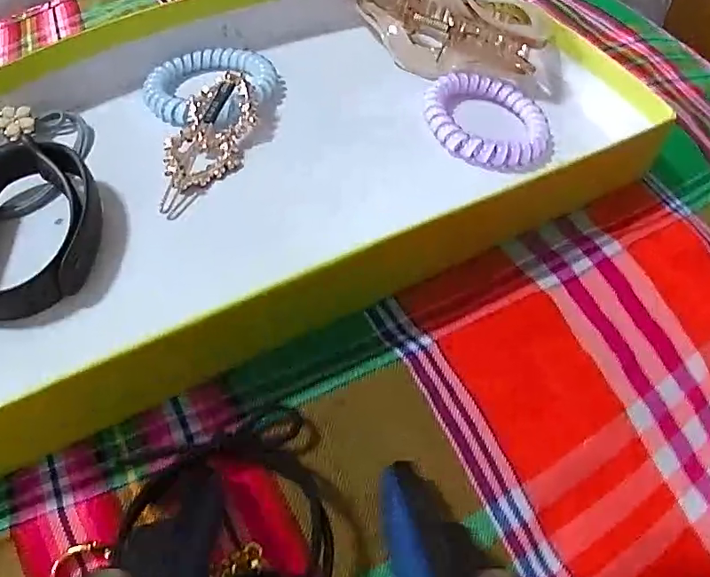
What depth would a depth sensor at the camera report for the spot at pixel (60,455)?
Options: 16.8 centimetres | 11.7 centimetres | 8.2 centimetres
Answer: 11.7 centimetres
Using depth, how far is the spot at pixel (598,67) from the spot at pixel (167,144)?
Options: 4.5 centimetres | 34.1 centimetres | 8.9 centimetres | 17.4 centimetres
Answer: 17.4 centimetres
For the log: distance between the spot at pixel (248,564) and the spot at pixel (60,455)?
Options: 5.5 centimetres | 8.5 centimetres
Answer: 5.5 centimetres
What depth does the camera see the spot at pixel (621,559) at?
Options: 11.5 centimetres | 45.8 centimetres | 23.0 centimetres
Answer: 11.5 centimetres
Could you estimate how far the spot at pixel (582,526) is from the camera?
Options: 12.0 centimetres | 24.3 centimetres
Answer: 12.0 centimetres
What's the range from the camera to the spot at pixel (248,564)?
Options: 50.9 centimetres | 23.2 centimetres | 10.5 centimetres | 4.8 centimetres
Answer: 10.5 centimetres
